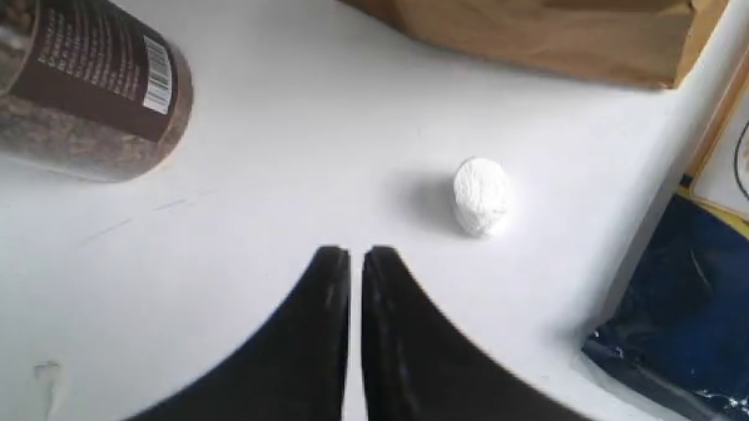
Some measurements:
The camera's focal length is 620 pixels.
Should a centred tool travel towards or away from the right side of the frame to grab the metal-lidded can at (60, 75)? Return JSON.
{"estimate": "away from"}
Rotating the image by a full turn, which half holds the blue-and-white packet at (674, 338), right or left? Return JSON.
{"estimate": "right"}
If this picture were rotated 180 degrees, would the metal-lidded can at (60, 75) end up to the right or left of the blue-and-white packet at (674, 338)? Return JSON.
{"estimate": "right"}
